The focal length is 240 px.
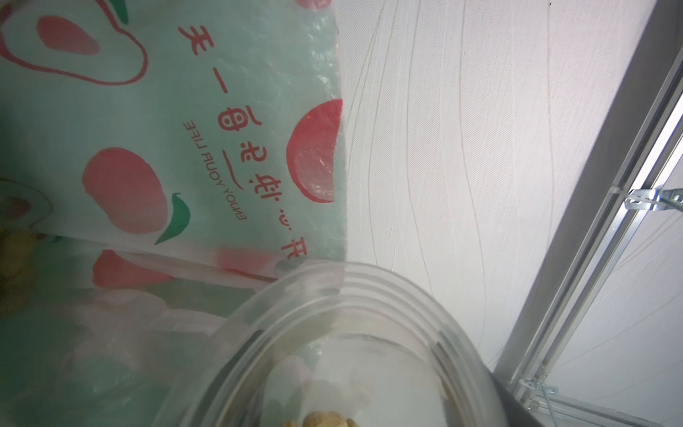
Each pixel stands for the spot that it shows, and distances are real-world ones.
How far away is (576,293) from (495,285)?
0.398 feet

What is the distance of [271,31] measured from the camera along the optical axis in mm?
109

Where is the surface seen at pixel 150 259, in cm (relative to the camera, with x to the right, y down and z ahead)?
(-13.2, 3.2, 15.8)

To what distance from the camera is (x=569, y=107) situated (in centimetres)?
32.6

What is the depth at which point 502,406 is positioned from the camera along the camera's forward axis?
65 millimetres

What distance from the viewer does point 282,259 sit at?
0.561ft

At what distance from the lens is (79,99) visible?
0.122 m

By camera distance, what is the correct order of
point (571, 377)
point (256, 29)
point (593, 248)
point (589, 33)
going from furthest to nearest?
point (571, 377), point (593, 248), point (589, 33), point (256, 29)

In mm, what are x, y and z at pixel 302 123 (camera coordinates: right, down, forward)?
(-26, -44, 133)

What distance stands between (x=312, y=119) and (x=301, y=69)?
0.077ft

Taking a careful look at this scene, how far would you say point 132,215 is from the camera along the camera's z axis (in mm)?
155

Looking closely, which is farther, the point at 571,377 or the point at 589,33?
the point at 571,377

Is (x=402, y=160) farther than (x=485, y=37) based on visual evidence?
Yes

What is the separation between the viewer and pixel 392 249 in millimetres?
523

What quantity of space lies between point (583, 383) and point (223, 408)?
72.3cm

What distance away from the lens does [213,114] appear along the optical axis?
131 millimetres

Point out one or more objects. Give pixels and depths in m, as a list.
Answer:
- pink fruit-print bag [147, 148]: 0.139 m

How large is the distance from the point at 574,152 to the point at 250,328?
0.454m
